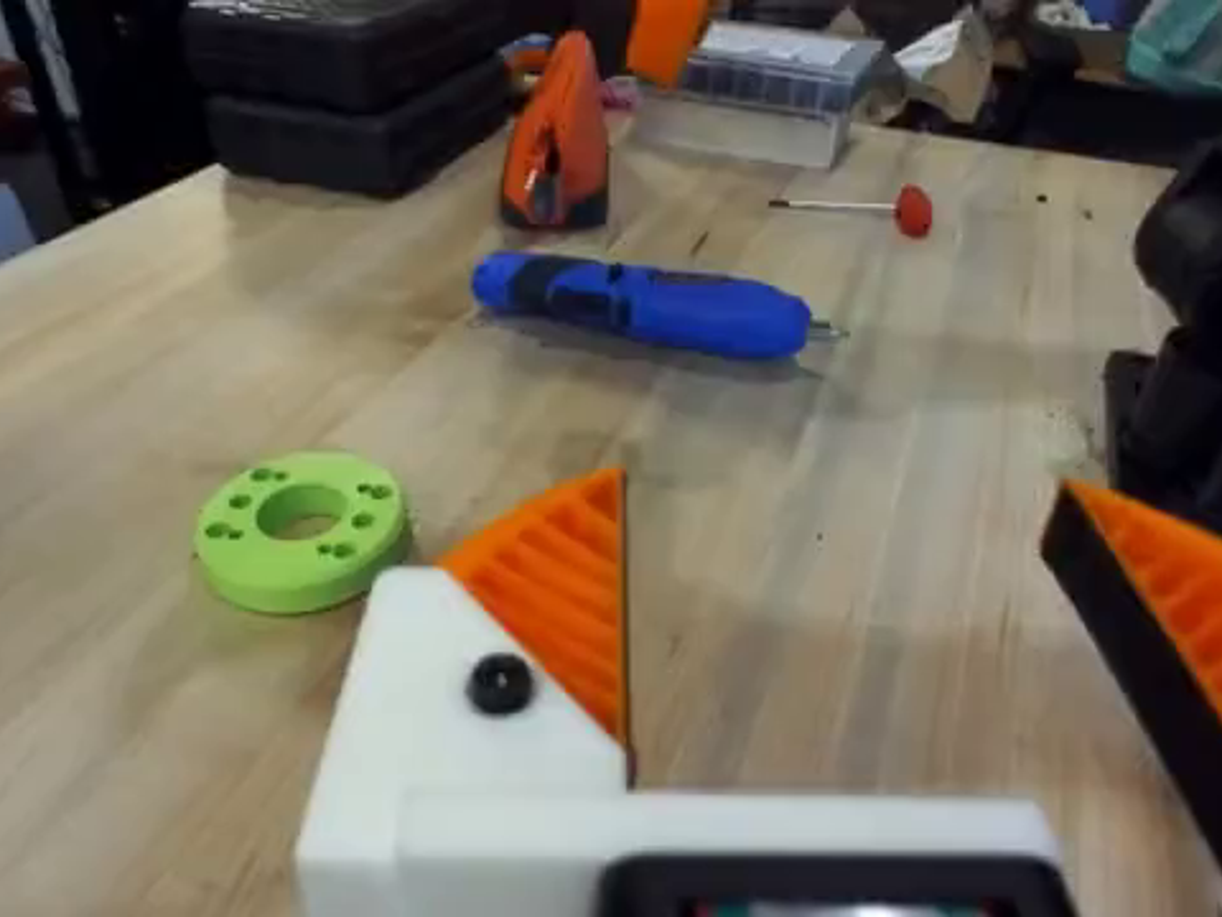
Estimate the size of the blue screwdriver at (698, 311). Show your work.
Real size ≈ 23.0 cm
Opposite edges: (473, 274), (840, 335)
Size in the image = √((840 - 473)² + (335 - 274)²) = 372 px
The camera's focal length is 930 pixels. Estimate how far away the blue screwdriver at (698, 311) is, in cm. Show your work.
Distance from the camera = focal length × real size / size in the image = 930 × 23.0 / 372 = 57.5 cm
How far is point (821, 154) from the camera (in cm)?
80.3
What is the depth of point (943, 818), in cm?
10.3
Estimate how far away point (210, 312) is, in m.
0.58
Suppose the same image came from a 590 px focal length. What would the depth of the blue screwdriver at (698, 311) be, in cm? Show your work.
Distance from the camera = focal length × real size / size in the image = 590 × 23.0 / 372 = 36.5 cm
